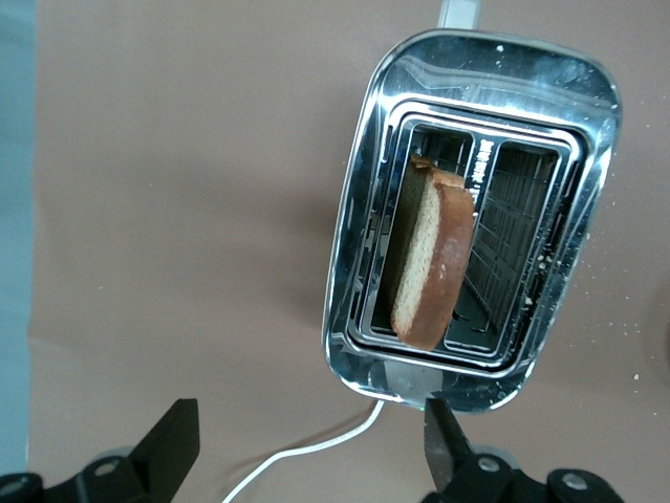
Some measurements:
Distance (the spot at pixel [115, 303], the spot at pixel [285, 280]) (cm) = 22
lens-to-spot at pixel [628, 385] distance (cm) = 47
depth to the spot at pixel [115, 303] (cm) = 50
depth at the spot at pixel [498, 265] (cm) = 29
the spot at pixel [415, 300] depth value (cm) = 23
lens-to-spot at pixel [152, 47] distance (cm) = 41
farther target (the spot at pixel [285, 280], the spot at pixel [558, 57]) = spot at pixel [285, 280]
